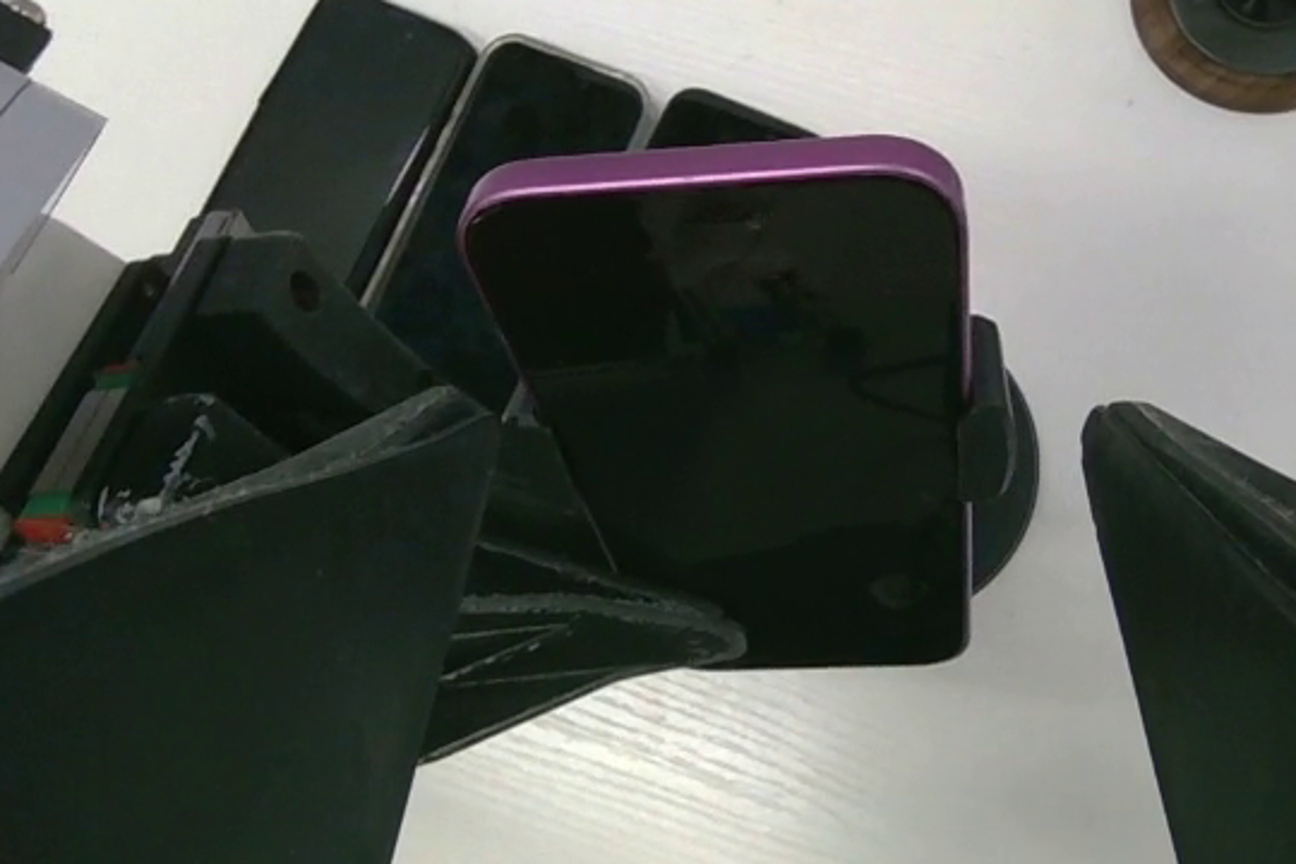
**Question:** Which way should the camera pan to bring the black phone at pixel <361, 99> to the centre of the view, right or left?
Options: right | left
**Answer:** left

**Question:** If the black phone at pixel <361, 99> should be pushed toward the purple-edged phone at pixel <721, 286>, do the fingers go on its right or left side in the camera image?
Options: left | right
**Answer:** left

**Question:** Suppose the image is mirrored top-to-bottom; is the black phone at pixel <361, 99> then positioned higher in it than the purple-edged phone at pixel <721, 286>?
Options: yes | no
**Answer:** no

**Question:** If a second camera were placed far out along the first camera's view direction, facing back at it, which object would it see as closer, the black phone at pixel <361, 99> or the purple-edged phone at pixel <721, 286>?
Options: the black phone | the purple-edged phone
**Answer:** the black phone

